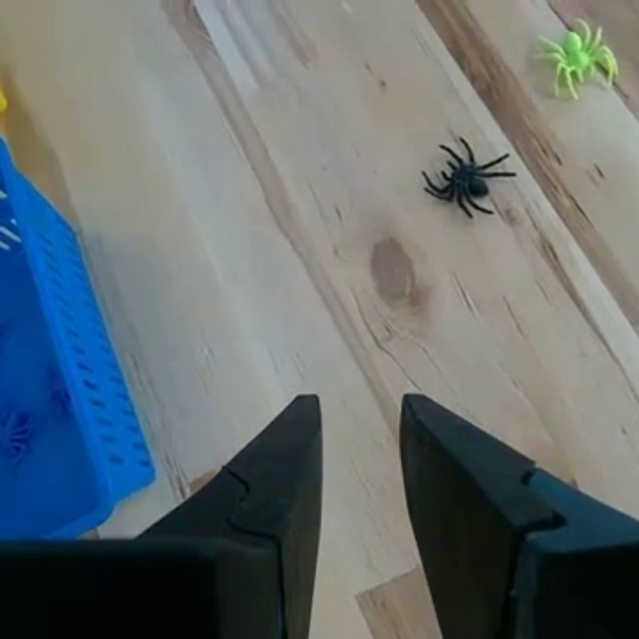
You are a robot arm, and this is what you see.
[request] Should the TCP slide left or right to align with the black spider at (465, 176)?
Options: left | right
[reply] right
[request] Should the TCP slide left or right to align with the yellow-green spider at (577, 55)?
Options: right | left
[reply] right
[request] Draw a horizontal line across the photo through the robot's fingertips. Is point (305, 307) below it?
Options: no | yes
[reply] no
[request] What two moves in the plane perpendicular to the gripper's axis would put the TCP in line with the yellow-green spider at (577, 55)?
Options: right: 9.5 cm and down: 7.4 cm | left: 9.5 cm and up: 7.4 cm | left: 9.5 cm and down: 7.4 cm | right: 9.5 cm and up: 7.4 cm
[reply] right: 9.5 cm and up: 7.4 cm
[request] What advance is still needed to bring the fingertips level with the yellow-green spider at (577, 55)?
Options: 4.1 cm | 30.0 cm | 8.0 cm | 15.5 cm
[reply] 15.5 cm
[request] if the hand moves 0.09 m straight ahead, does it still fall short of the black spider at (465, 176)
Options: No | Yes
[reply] Yes
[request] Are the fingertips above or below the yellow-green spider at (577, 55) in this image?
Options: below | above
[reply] below
